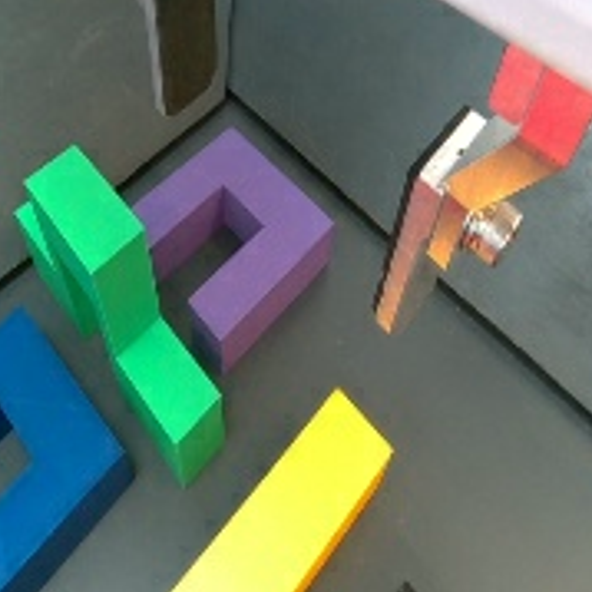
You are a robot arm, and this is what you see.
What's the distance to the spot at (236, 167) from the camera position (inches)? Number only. 14.1
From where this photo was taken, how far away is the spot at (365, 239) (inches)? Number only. 14.8
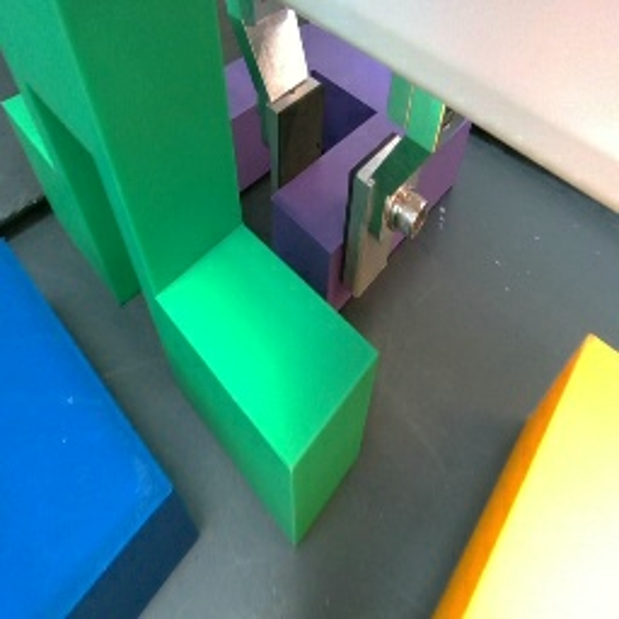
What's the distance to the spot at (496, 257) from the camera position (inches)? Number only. 6.7
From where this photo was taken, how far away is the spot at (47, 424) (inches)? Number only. 3.8
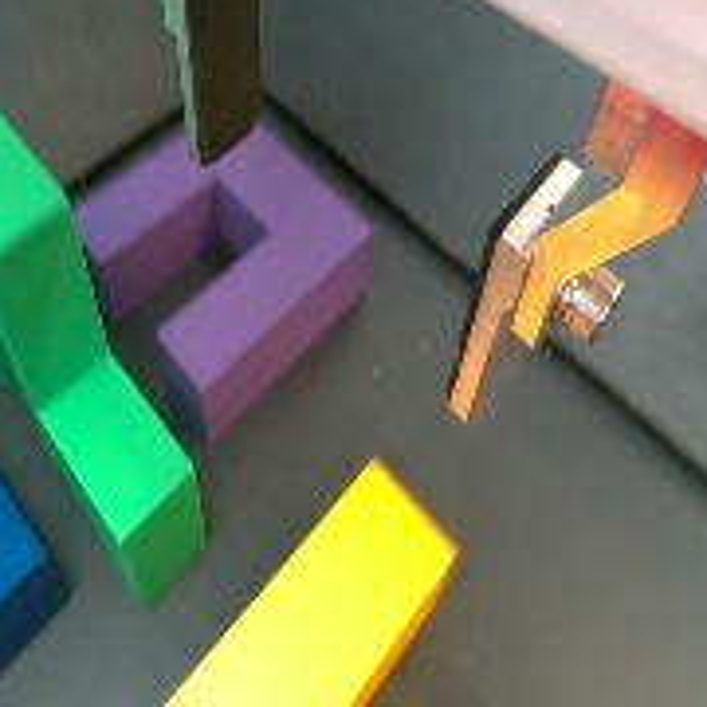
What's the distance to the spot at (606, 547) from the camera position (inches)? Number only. 10.0
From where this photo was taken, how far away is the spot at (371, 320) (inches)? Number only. 11.7
